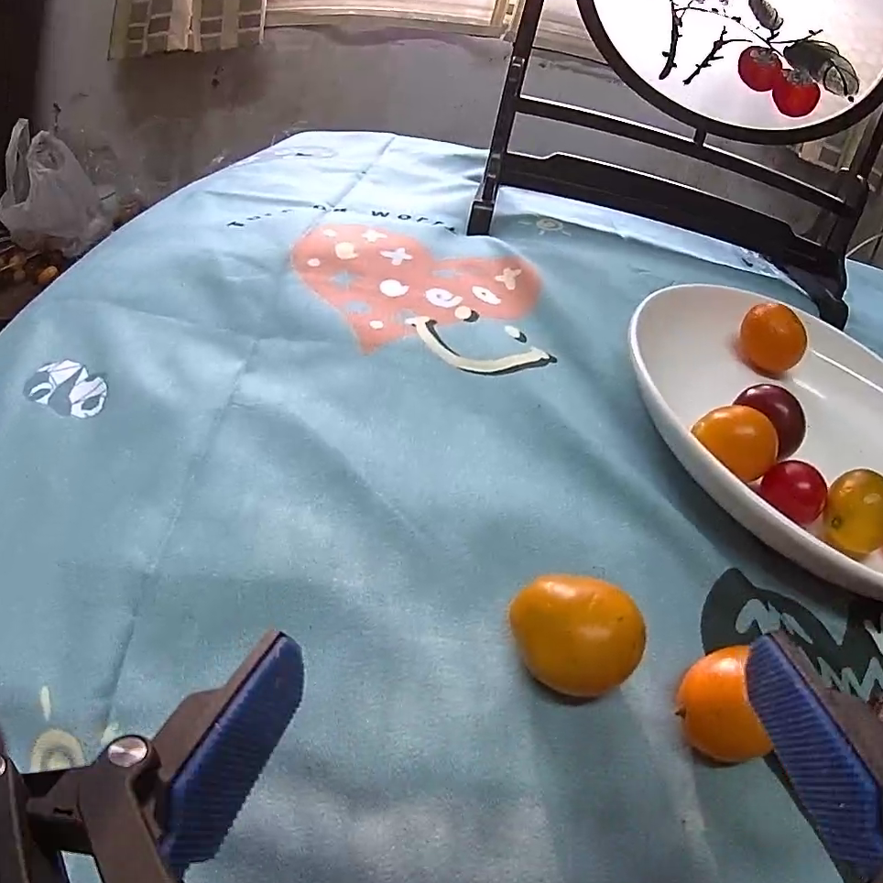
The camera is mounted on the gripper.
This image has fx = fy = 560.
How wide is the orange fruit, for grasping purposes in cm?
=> 4.0
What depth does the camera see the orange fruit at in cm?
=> 15.4
